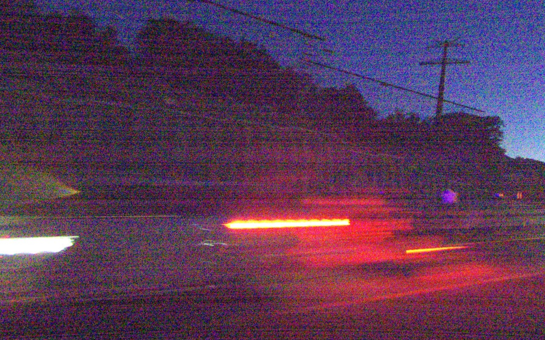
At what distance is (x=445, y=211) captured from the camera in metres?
7.73

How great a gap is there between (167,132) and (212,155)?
250 inches

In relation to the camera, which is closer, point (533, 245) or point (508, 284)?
point (508, 284)

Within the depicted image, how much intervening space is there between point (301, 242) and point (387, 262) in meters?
3.45

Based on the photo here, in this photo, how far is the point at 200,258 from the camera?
4994mm

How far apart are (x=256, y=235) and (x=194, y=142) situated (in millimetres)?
49254

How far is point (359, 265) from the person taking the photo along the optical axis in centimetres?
633

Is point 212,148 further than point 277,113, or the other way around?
point 277,113

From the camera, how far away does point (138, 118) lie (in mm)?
50286

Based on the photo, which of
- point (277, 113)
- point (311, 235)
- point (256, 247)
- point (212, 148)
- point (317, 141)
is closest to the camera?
point (256, 247)

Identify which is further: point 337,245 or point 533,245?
point 533,245

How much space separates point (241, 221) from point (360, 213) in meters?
2.13

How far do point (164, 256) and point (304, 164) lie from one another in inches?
2246

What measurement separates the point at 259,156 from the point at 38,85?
90.7ft

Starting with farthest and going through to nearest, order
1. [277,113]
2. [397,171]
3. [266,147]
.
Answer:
[277,113] → [397,171] → [266,147]

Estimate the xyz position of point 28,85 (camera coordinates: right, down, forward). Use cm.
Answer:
(-2712, -900, 4692)

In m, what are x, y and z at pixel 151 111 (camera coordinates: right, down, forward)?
(-14.91, -6.95, 50.93)

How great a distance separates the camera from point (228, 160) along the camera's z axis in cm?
5554

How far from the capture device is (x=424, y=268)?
7627mm

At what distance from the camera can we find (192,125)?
53865 mm

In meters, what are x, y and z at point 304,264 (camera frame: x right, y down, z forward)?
(0.46, 1.31, 5.69)

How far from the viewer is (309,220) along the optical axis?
5.83m

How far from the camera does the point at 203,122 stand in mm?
54701
